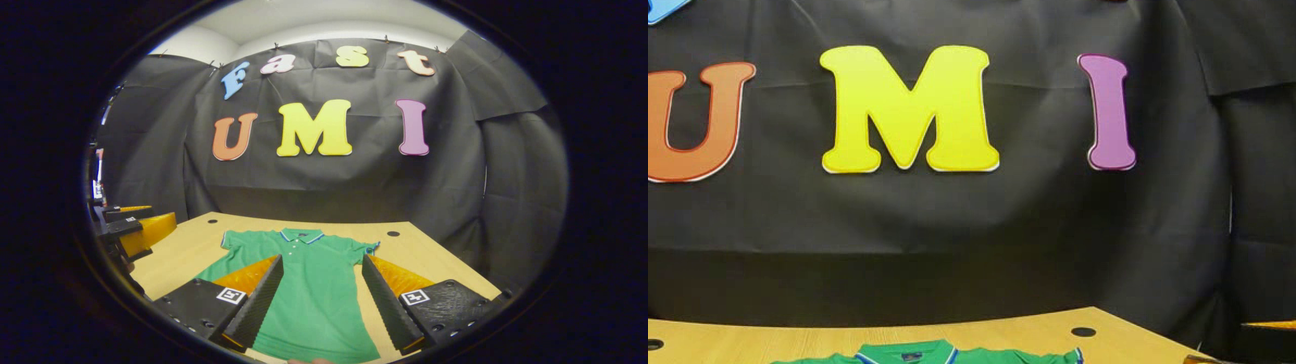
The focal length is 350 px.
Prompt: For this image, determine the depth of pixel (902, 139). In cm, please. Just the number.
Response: 66.2

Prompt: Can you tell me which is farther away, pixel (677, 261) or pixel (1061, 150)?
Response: pixel (1061, 150)

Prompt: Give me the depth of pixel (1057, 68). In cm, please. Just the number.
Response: 82.8

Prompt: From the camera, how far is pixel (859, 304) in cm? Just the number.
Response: 61.0

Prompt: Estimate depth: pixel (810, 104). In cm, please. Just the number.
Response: 61.4

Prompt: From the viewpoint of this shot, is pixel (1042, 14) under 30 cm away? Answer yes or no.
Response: No.

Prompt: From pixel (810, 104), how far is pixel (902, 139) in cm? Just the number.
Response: 19.6

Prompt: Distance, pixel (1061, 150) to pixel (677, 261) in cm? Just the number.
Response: 87.5

